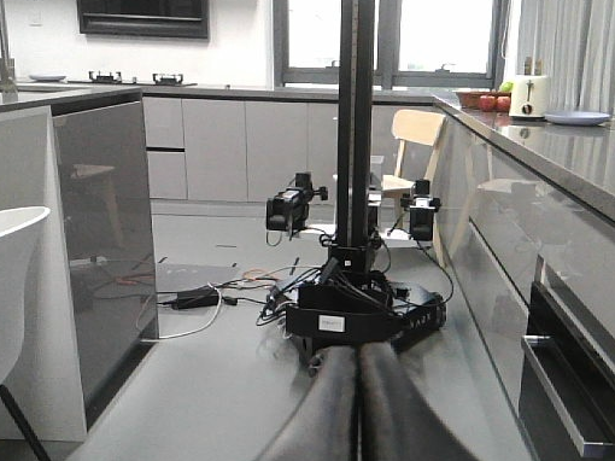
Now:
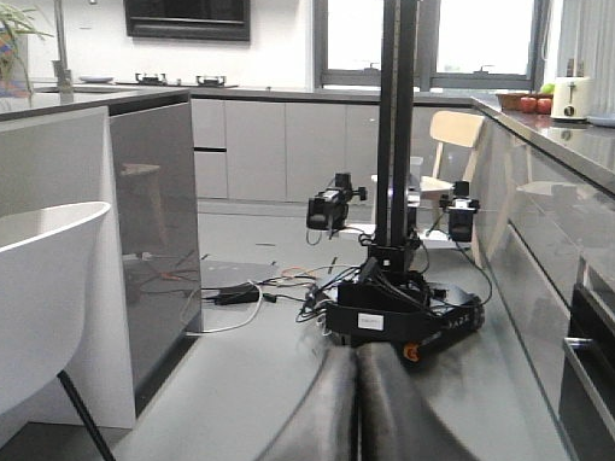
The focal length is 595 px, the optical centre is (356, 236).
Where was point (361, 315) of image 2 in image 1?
[321, 317]
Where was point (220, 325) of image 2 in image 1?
[177, 330]
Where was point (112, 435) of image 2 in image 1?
[61, 449]
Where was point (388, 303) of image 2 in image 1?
[349, 304]
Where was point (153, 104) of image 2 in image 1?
[102, 103]
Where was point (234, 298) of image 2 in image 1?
[193, 302]
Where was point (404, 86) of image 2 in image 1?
[363, 84]
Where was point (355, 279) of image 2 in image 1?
[316, 280]
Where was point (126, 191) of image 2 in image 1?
[78, 193]
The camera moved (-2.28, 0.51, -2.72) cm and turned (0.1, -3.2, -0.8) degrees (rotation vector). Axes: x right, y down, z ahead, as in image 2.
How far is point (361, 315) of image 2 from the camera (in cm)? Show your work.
Match in image 1: (321, 317)
Lens distortion: small
Without the rotation = (321, 317) rotated by (-0.1, 3.2, 0.8) degrees = (353, 318)
Shift in x = 353 - 361 = -8 px, too small to triangulate
Depth ≈ 198.3 cm
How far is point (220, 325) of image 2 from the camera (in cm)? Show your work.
Match in image 1: (177, 330)
Lens distortion: small
Without the rotation = (177, 330) rotated by (-0.1, 3.2, 0.8) degrees = (211, 327)
Shift in x = 211 - 220 = -9 px, too small to triangulate
Depth ≈ 239.7 cm
